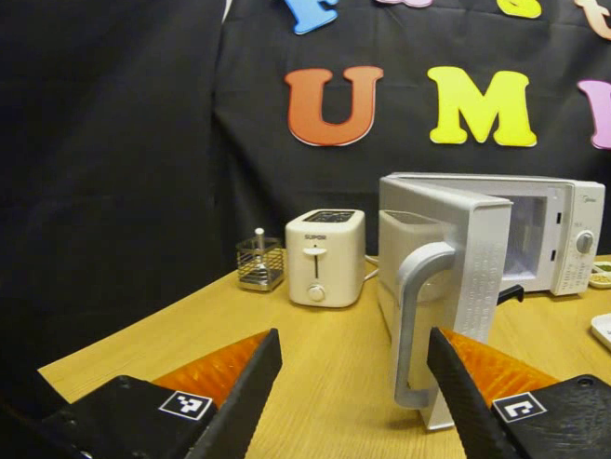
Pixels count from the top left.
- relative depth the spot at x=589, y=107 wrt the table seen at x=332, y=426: 11.9 in
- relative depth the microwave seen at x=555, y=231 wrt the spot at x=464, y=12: -9.7 in
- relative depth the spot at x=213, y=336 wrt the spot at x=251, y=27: -17.0 in
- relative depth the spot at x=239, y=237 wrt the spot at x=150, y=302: 8.1 in
